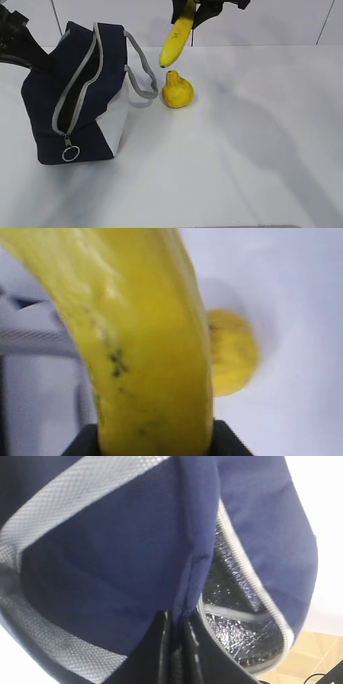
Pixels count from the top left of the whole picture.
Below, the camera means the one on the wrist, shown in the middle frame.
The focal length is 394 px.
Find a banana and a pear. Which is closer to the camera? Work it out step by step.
Banana: at (138, 363), depth ≈ 8.3 cm
Pear: at (232, 352), depth ≈ 27.8 cm
Comparison: 8.3 < 27.8
Closer: banana
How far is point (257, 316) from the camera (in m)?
0.332
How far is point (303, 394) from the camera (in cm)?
31.8
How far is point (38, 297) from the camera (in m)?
0.397
